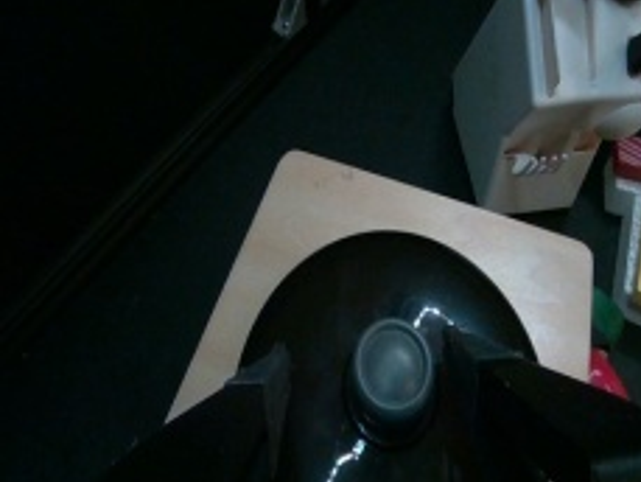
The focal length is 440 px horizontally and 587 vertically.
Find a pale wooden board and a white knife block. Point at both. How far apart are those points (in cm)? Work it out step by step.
Pale wooden board: at (309, 203), depth ≈ 18.9 cm
White knife block: at (533, 91), depth ≈ 22.7 cm
Gap across the image ≈ 12.3 cm
Depth gap = 22.7 - 18.9 = 3.8 cm
Distance = √(gap across the image² + depth gap²) = √(12.3² + 3.8²) = 12.9 cm
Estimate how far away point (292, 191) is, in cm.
19.2
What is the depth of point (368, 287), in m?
0.15
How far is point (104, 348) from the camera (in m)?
0.28
